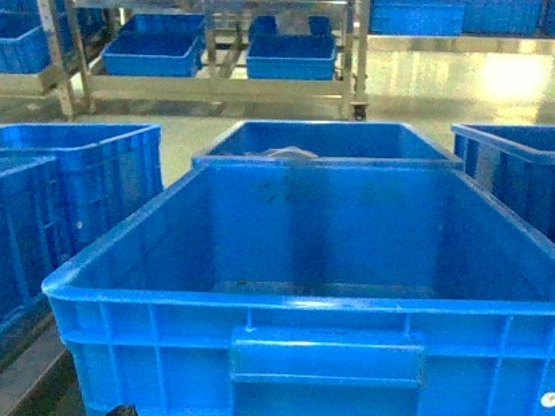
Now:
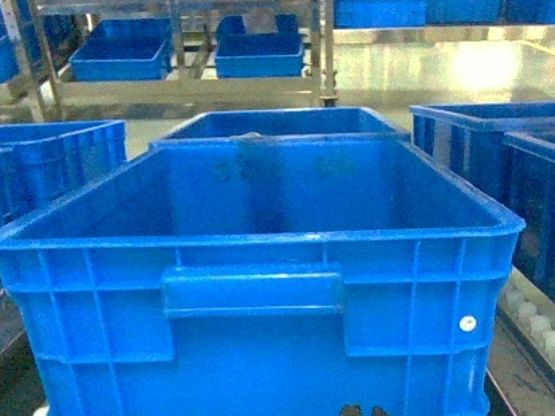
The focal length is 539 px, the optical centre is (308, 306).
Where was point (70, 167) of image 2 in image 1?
[108, 173]
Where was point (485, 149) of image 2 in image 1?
[538, 181]
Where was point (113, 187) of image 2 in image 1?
[162, 213]
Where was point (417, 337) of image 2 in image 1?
[494, 411]
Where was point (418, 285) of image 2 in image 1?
[504, 360]
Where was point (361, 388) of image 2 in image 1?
out of view
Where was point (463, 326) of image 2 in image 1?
[544, 402]
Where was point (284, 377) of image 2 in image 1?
out of view
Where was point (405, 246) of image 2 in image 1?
[494, 320]
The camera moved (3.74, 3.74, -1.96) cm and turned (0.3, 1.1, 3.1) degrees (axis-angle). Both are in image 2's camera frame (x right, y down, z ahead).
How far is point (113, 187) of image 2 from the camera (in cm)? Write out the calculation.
In image 1: (162, 213)
Lens distortion: small
Without the rotation = (162, 213) rotated by (-0.3, -1.1, -3.1) degrees = (146, 224)
Parallax in y = 224 − 187 = 37 px
Pixels from centre = 224 − 306 = -82 px
Depth = (focal length × move down − pixels from centre × move ahead) / parallax = (539 × 3.74 − (-82) × (-1.96)) / 37 = (2015.86 − 160.72) / 37 = 1855.14 / 37 = 50.1 cm
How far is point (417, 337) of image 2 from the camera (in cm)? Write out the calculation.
In image 1: (494, 411)
Lens distortion: small
Without the rotation = (494, 411) rotated by (-0.3, -1.1, -3.1) degrees = (488, 403)
Parallax in x = 488 − 417 = 71 px
Pixels from centre = 488 − 308 = 180 px
Depth = (focal length × move right − pixels from centre × move ahead) / parallax = (539 × 3.74 − 180 × (-1.96)) / 71 = (2015.86 − (-352.8)) / 71 = 2368.66 / 71 = 33.4 cm
